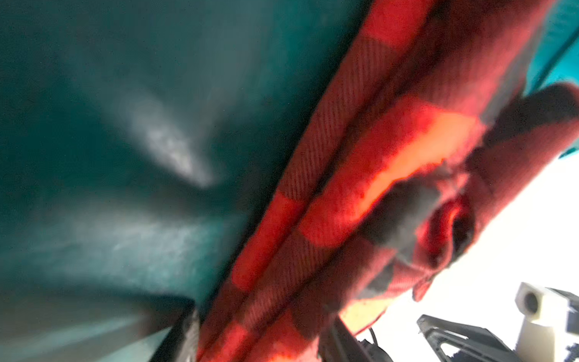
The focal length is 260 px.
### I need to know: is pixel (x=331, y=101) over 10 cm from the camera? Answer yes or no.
No

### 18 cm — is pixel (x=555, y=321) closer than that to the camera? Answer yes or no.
No

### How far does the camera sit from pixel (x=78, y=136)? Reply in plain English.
Depth: 3.4 cm.

